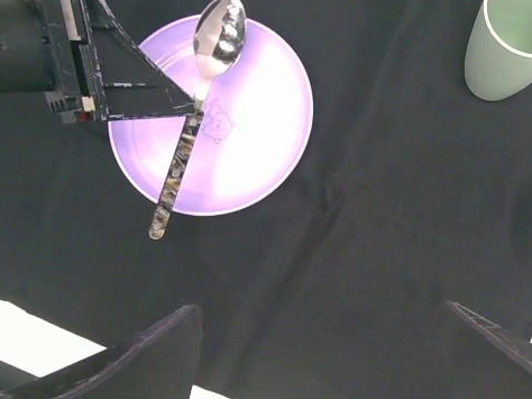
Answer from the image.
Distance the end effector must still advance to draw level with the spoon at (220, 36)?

30.8 cm

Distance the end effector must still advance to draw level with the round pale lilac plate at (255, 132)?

29.3 cm

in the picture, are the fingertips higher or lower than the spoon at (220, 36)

lower

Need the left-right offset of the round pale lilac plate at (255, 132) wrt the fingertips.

left by 6.5 cm

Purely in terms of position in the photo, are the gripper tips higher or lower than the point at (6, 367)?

higher

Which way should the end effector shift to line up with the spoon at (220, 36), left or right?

left

